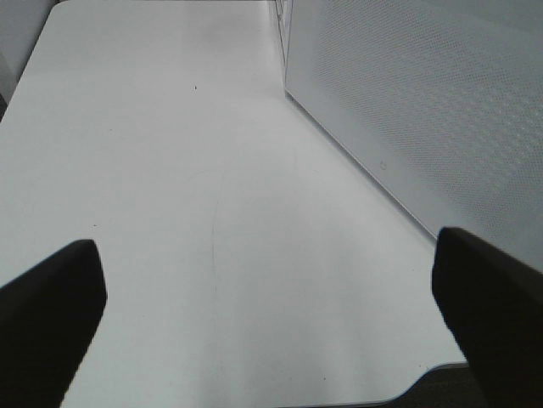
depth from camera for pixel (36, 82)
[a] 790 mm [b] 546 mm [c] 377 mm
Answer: [b] 546 mm
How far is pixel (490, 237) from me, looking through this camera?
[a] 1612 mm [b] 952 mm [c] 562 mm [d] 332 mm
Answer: [d] 332 mm
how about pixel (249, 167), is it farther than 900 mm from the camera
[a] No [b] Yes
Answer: [a] No
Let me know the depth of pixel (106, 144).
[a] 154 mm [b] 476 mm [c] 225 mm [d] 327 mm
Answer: [b] 476 mm
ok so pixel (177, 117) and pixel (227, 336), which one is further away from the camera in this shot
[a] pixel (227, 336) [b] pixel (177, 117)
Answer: [b] pixel (177, 117)
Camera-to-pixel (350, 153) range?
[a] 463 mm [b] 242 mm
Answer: [a] 463 mm
